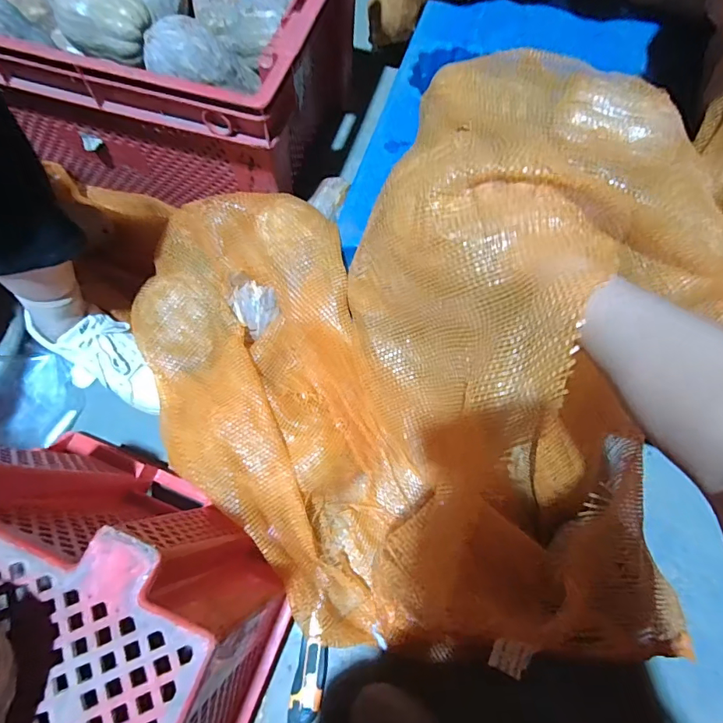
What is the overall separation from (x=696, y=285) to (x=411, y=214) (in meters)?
0.34

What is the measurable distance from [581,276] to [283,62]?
0.43 meters

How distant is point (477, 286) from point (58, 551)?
414 millimetres

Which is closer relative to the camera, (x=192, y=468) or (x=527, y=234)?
(x=527, y=234)

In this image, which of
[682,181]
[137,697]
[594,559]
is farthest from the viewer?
[682,181]

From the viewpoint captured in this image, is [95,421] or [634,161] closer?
[634,161]

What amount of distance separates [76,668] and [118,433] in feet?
1.41

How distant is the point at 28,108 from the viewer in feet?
2.14

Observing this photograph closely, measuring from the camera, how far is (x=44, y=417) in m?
0.68

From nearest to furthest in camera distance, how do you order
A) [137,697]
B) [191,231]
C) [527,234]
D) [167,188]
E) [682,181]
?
1. [137,697]
2. [527,234]
3. [682,181]
4. [191,231]
5. [167,188]

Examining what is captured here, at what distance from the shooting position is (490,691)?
57.9 centimetres

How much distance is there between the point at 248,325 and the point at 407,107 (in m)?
0.43

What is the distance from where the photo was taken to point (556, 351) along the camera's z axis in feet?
1.10

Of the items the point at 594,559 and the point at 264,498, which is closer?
the point at 594,559

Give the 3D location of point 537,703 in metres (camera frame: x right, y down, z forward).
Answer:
(0.225, 0.438, 0.567)

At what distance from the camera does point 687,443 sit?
0.27 metres

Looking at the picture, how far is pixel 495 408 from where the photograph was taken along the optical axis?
36.6 centimetres

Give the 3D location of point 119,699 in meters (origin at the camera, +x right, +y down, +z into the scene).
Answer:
(-0.168, 0.235, 0.308)

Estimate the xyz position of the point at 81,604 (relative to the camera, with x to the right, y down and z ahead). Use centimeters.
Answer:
(-20.6, 17.9, 32.6)

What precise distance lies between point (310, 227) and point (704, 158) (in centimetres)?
53.7

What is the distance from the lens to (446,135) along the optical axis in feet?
1.84

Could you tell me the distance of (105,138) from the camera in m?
0.66

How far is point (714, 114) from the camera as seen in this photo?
23.07 inches
